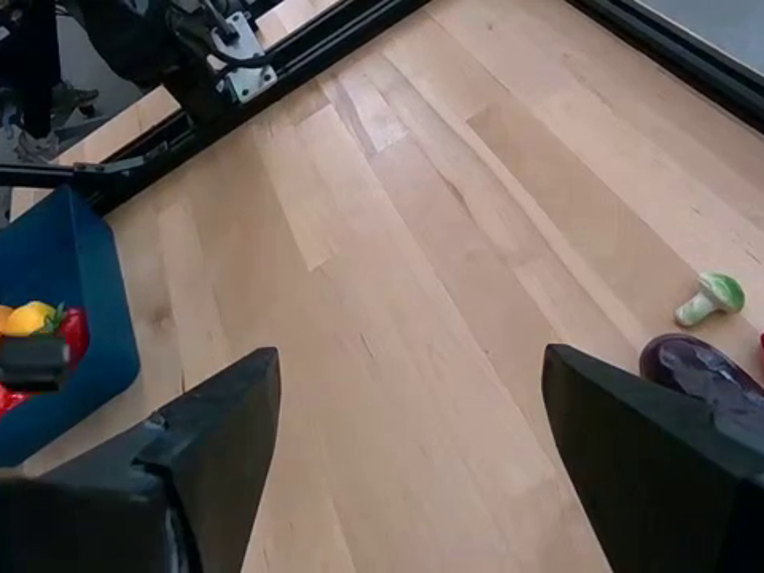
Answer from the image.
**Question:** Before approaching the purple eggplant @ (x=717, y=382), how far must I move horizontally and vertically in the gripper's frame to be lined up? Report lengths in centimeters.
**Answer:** 17.5 centimeters right, 8.3 centimeters down.

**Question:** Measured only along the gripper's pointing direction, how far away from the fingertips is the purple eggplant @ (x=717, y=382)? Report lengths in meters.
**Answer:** 0.133 meters.

